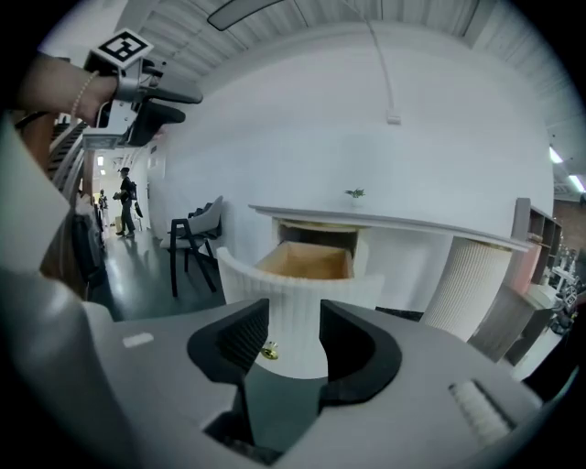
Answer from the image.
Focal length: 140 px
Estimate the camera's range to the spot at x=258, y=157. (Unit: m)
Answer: approx. 0.927m
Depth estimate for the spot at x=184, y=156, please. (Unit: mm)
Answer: approx. 1292mm
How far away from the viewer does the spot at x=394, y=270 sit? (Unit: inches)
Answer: approx. 28.5in
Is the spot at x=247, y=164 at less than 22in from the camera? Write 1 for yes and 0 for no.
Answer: 0
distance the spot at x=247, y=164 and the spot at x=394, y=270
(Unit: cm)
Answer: approx. 126.2cm
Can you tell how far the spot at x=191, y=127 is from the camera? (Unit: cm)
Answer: approx. 117.8cm
